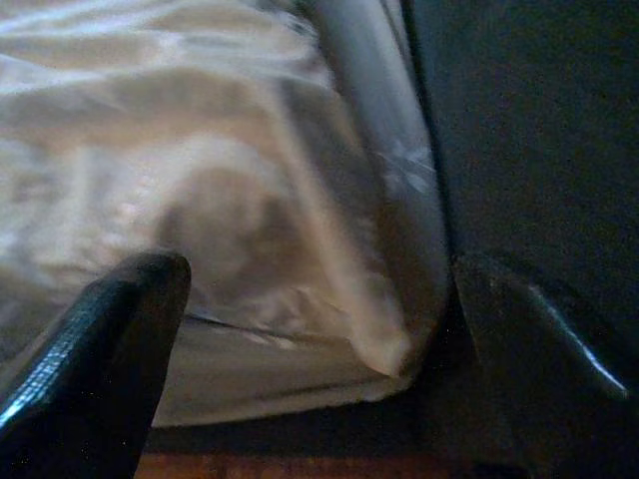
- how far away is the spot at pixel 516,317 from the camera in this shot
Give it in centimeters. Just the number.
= 7.7
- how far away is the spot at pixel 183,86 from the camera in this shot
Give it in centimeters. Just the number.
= 24.8
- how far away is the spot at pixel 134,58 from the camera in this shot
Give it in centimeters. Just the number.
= 27.2
